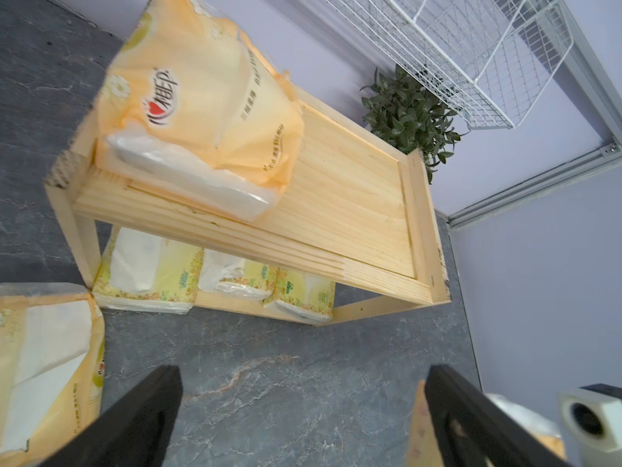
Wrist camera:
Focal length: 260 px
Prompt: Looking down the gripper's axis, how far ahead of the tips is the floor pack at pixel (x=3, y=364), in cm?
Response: For the fingertips to be even with the floor pack at pixel (x=3, y=364), the arm must advance 8.6 cm.

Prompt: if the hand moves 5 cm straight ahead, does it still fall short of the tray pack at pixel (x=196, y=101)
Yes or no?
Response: yes

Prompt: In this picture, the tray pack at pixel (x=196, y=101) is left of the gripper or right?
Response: With the gripper as reference, the tray pack at pixel (x=196, y=101) sits to the left.

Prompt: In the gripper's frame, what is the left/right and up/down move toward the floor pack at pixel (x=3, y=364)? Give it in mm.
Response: The in-plane displacement from the gripper axis to the floor pack at pixel (x=3, y=364) amounts to 247 mm left and 105 mm down.

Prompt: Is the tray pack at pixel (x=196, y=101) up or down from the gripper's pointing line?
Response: In the gripper's frame, pointing straight at the tray pack at pixel (x=196, y=101) requires the gripper to move up.

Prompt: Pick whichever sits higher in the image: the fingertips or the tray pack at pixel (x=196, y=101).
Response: In the image, the tray pack at pixel (x=196, y=101) appears higher than the fingertips.

